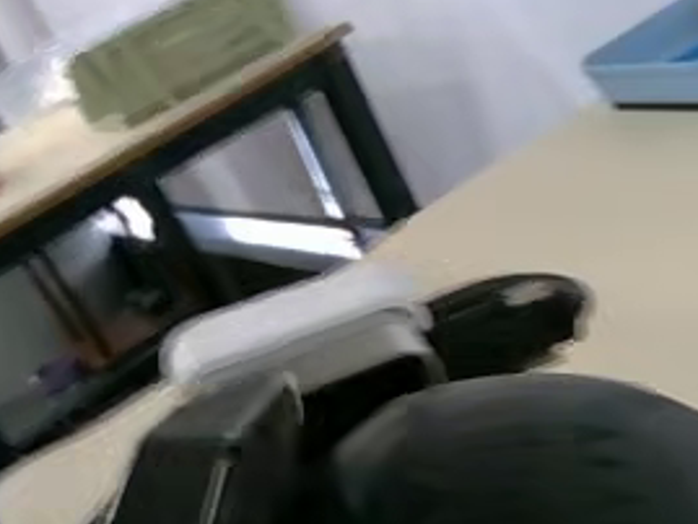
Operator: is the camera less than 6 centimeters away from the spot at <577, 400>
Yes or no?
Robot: no
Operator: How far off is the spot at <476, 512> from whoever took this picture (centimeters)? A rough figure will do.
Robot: 7 centimeters
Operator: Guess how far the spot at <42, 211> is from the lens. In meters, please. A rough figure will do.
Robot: 1.29 meters
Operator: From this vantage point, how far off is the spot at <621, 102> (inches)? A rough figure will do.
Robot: 31 inches
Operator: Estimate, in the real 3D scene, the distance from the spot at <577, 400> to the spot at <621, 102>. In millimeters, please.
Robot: 731 millimeters
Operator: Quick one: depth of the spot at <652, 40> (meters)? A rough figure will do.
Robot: 0.80 meters
